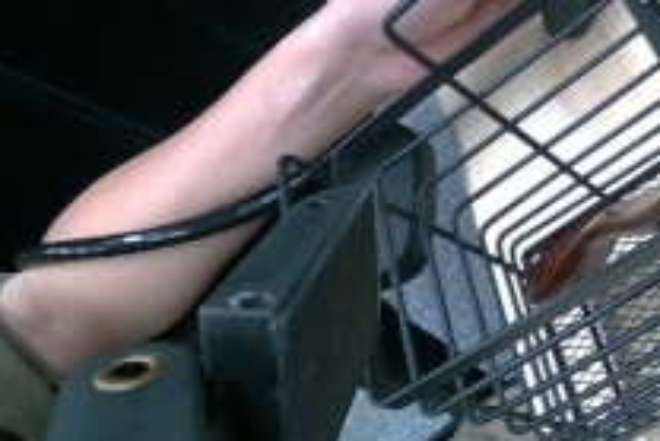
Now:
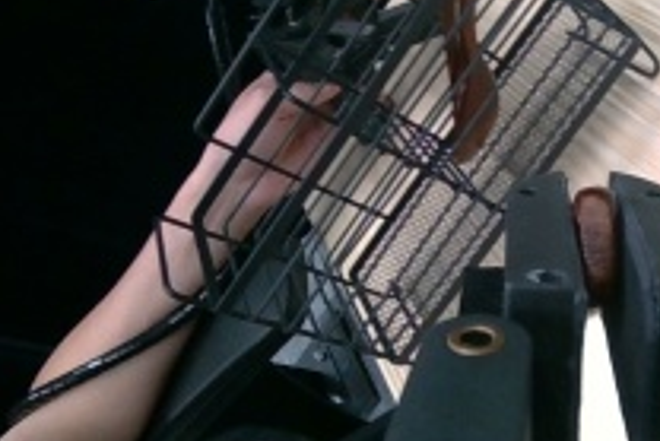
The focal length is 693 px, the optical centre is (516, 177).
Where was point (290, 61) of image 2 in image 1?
out of view
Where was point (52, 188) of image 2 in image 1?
out of view
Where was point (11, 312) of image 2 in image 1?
[40, 49]
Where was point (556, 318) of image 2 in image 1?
on the gripper
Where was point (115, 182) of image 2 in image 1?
out of view
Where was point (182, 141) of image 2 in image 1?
out of view
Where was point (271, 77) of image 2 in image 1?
out of view
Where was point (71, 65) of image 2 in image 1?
out of view
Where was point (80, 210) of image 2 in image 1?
out of view
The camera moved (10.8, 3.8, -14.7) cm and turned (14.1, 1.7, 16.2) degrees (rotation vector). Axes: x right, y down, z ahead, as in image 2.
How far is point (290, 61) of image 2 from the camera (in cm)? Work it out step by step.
Same point in image 1: out of view, so can't triangulate
Depth by eye: about 40.9 cm
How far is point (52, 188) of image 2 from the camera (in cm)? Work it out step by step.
Same point in image 1: out of view, so can't triangulate
Depth by eye: about 113.8 cm
